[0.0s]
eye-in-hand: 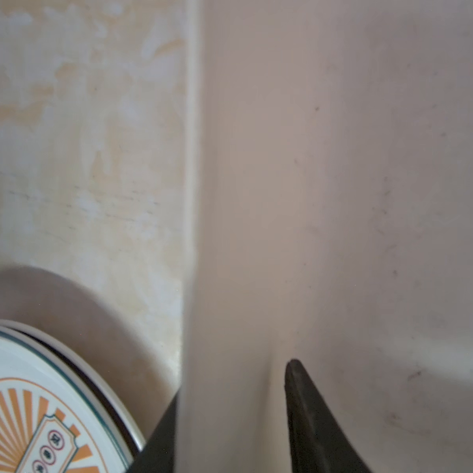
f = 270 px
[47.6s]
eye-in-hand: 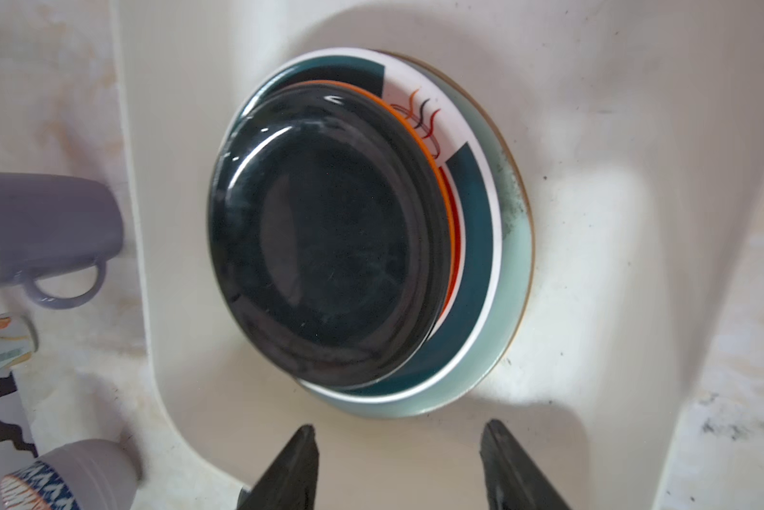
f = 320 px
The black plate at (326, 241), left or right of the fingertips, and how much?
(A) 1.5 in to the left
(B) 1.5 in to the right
(A)

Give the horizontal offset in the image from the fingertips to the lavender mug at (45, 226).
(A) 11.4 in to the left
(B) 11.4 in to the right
(A)

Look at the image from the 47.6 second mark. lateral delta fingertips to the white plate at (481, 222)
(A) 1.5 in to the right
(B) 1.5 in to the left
(A)

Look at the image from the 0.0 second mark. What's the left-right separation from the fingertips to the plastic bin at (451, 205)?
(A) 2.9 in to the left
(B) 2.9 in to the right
(B)

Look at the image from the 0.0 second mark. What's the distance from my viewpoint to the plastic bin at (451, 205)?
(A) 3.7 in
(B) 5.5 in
(A)

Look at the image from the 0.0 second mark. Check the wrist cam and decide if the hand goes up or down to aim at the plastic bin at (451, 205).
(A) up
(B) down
(A)

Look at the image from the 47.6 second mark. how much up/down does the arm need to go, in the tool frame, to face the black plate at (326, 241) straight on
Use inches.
0.6 in up

